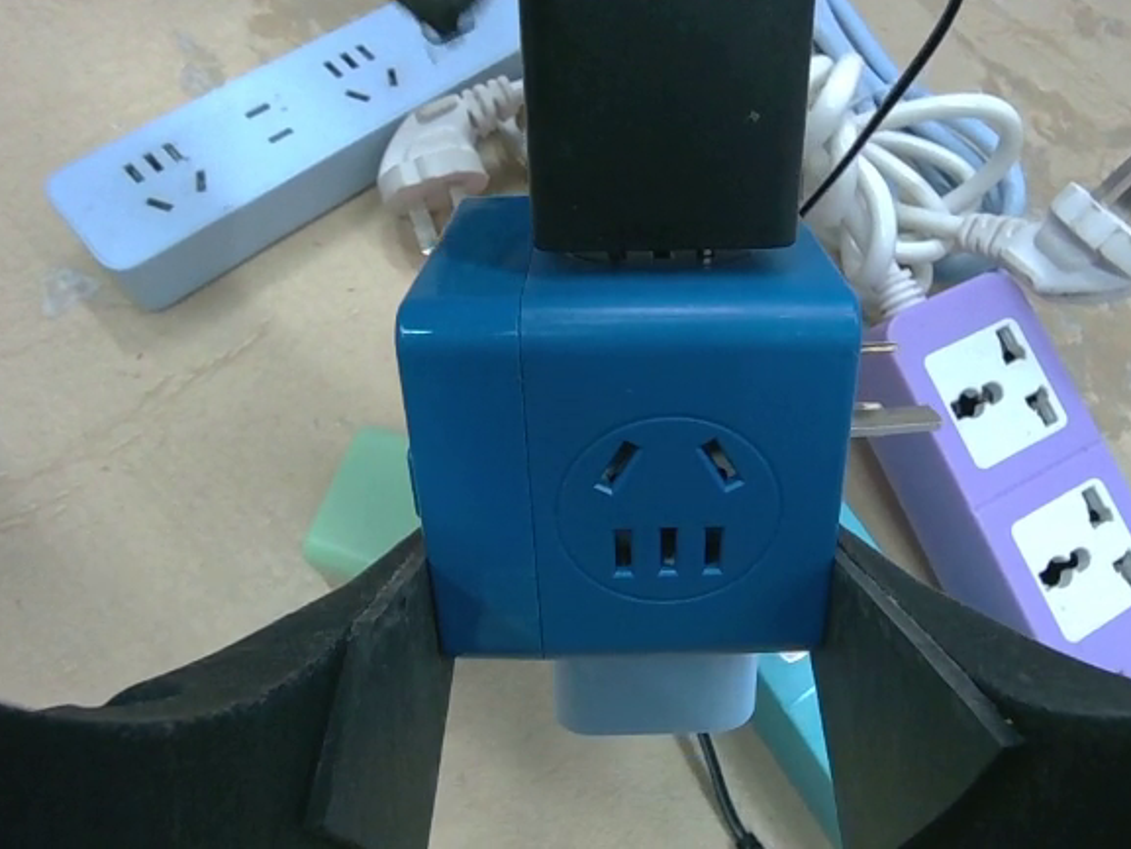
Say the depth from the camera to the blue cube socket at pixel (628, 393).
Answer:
10.4 centimetres
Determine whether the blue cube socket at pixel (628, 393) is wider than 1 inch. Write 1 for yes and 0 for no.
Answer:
1
